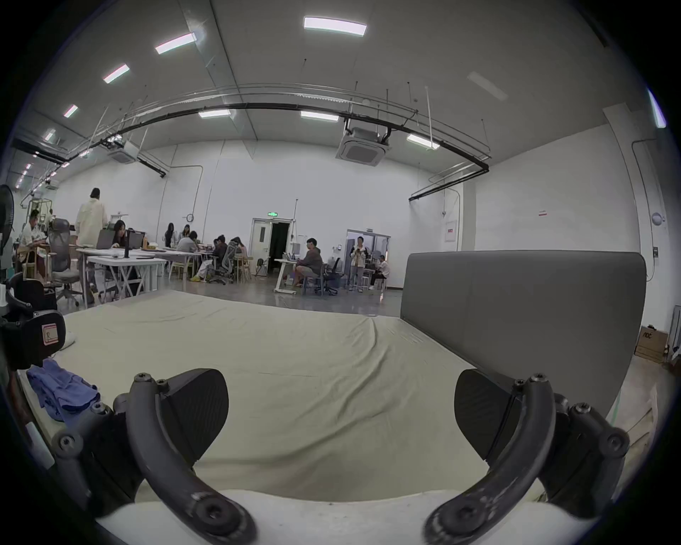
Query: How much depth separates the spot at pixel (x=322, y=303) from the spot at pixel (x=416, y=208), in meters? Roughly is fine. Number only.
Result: 3.5
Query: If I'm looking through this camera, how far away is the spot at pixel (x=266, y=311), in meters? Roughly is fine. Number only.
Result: 1.3
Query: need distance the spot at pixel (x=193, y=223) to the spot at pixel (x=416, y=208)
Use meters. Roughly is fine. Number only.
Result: 8.8
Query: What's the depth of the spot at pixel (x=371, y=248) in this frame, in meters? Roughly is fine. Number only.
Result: 7.4
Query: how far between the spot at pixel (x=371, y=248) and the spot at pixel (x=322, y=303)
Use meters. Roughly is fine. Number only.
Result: 4.0
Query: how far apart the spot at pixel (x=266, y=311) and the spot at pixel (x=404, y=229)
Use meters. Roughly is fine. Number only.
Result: 7.2
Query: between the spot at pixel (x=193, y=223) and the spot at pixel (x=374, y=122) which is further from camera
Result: spot at pixel (x=193, y=223)
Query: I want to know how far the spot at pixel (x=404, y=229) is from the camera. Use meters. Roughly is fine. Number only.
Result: 7.6
